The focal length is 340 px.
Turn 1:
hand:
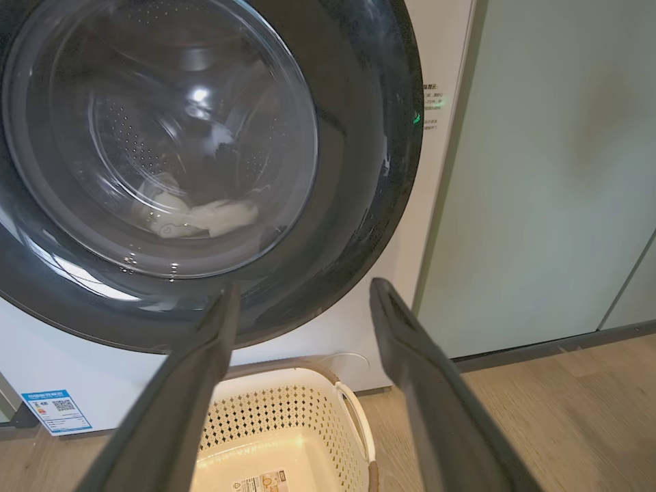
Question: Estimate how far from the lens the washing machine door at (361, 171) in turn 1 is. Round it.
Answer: It's 34cm away.

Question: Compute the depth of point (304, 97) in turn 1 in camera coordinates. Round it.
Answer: Roughly 31cm.

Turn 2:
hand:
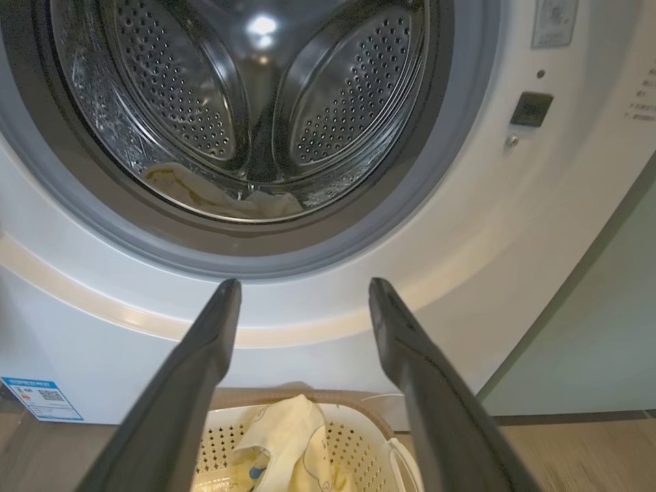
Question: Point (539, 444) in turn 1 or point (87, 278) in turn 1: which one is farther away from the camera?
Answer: Probably point (539, 444) in turn 1.

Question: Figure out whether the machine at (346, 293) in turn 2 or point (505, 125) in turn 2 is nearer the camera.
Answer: Point (505, 125) in turn 2 is in front.

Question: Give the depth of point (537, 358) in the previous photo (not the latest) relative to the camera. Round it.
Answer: Looks like 73cm.

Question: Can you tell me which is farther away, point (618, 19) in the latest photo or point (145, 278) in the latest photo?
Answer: Point (145, 278) in the latest photo is the farther one.

